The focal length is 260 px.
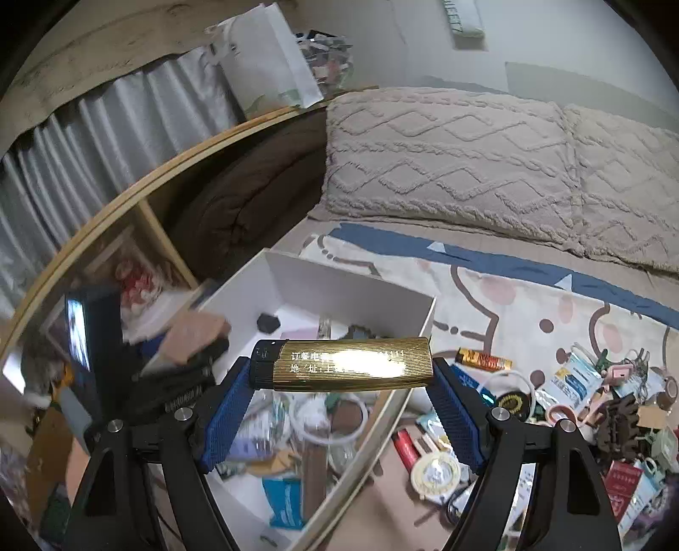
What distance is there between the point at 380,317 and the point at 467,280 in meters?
0.170

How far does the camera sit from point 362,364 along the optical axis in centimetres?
10.5

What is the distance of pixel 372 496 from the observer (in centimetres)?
21.9

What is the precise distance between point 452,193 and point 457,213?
46 mm

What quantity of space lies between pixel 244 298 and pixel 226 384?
0.988 ft

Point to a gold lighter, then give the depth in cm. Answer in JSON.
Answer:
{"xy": [344, 367], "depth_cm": 10.4}

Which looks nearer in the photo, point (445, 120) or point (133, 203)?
point (133, 203)

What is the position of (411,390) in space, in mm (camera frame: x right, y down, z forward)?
(76, 109, 265)

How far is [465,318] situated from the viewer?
1.178 ft

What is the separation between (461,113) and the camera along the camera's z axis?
45.7 centimetres

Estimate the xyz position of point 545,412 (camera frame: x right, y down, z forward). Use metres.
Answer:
(0.227, 0.135, 0.203)

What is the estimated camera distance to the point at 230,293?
34.5cm

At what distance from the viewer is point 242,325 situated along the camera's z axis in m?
0.382

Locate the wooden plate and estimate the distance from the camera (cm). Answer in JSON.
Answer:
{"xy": [195, 339], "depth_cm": 23.1}

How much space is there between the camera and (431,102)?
48.5 centimetres

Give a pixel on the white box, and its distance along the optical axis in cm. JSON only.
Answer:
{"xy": [340, 285], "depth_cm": 33.8}

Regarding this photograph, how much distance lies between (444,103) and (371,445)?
68.0 cm

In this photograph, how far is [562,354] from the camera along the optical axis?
0.834ft

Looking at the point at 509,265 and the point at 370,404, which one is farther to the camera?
the point at 509,265

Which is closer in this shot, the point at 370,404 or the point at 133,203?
the point at 370,404
